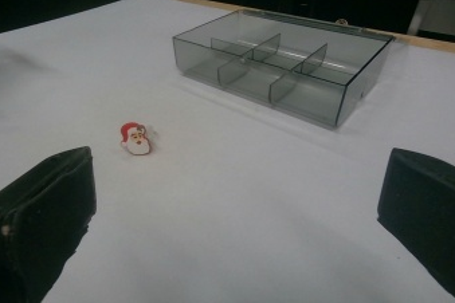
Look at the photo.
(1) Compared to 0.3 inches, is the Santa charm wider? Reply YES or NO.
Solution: YES
